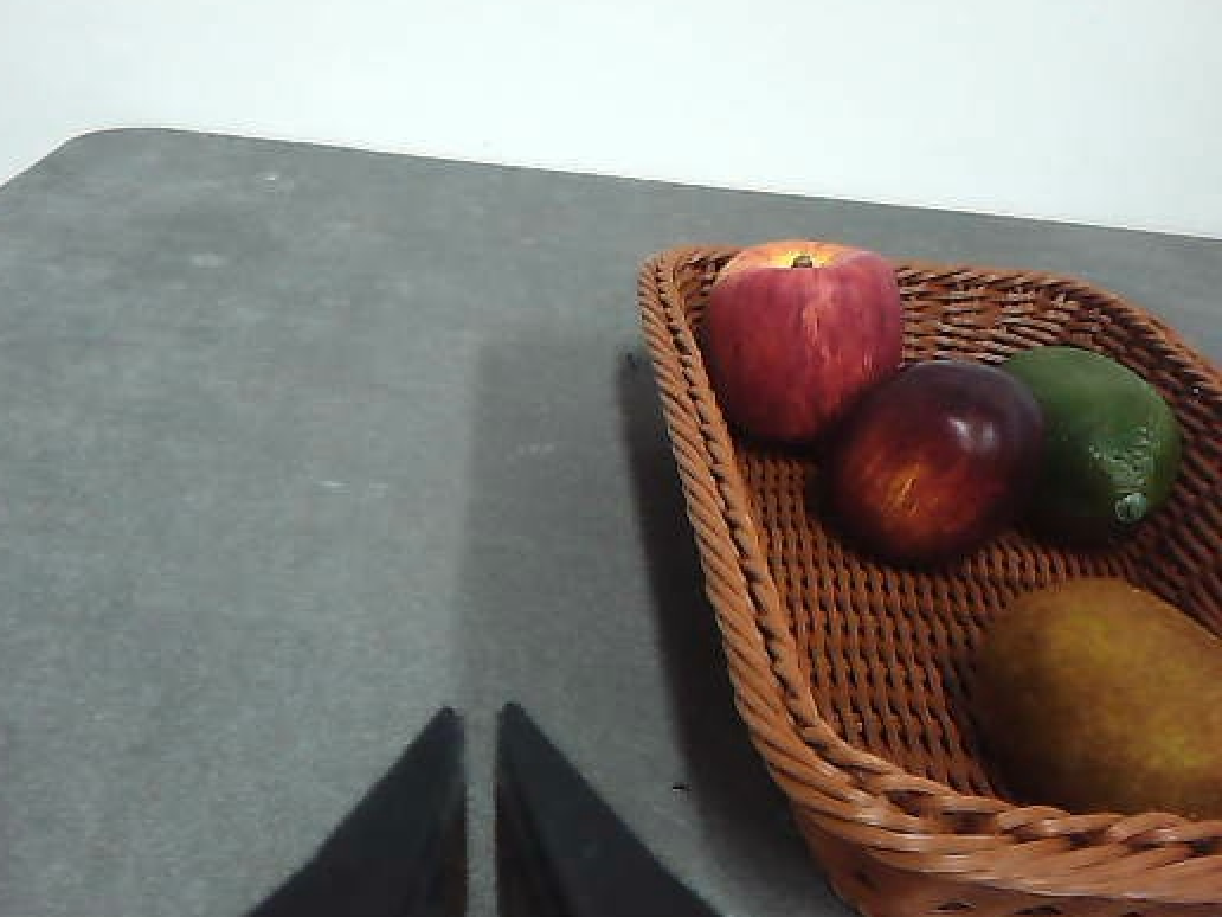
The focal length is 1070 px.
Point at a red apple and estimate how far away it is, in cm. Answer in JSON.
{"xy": [804, 313], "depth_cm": 36.1}
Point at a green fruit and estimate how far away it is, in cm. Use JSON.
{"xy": [1109, 467], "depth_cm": 33.4}
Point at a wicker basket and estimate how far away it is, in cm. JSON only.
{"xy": [851, 650], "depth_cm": 31.1}
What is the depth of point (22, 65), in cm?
68.0
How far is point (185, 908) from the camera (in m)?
0.231
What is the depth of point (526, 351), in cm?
47.9
